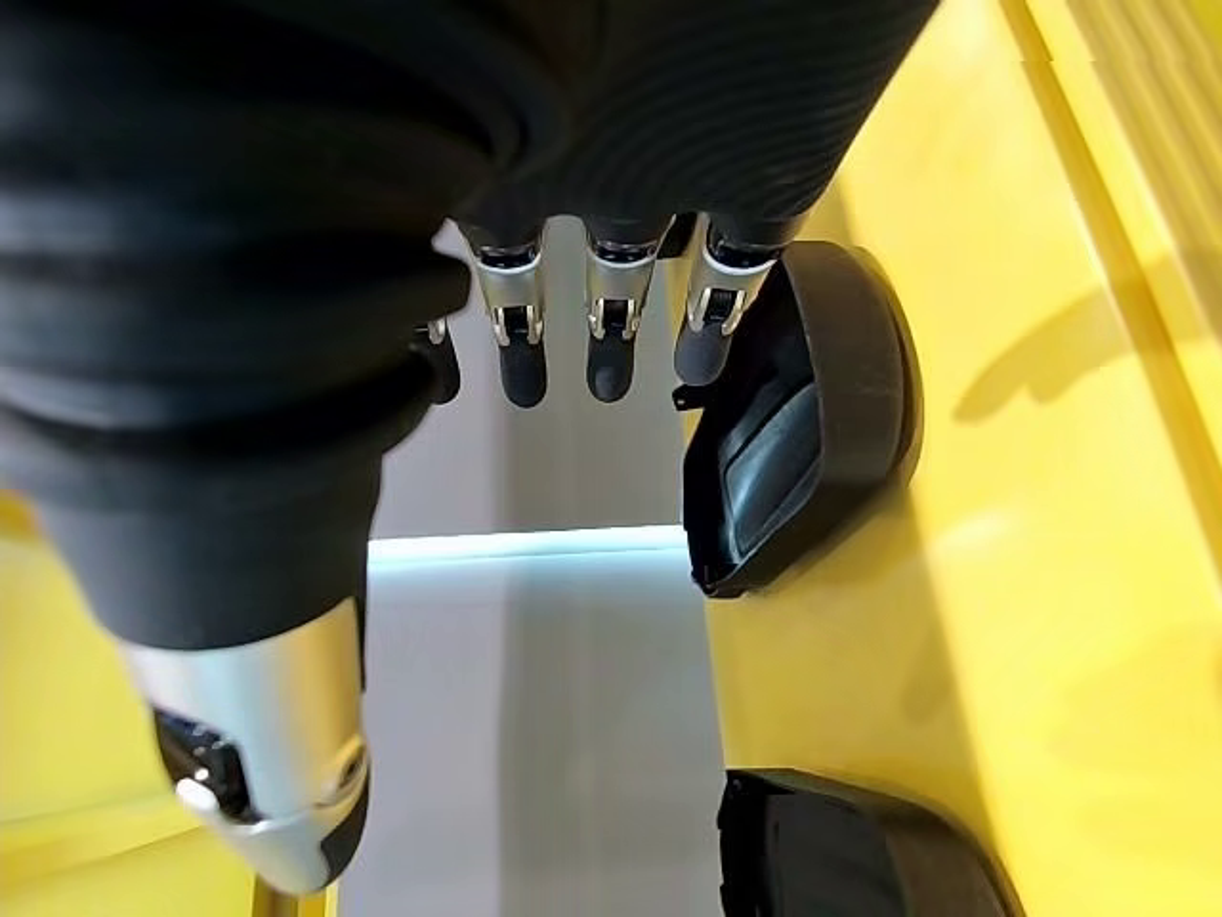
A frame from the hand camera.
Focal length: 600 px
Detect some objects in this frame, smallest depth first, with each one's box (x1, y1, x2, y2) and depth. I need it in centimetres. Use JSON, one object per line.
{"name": "black plastic part", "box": [321, 770, 372, 885], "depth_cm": 8.5}
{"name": "black plastic part", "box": [674, 321, 731, 386], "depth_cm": 16.3}
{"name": "black plastic part", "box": [496, 336, 548, 409], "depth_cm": 17.8}
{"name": "black plastic part", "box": [586, 331, 636, 403], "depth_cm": 17.9}
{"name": "yellow plastic bin", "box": [708, 0, 1222, 917], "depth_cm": 18.3}
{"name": "black plastic part", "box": [718, 772, 1022, 917], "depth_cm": 32.6}
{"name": "black plastic part", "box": [676, 243, 920, 598], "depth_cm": 37.0}

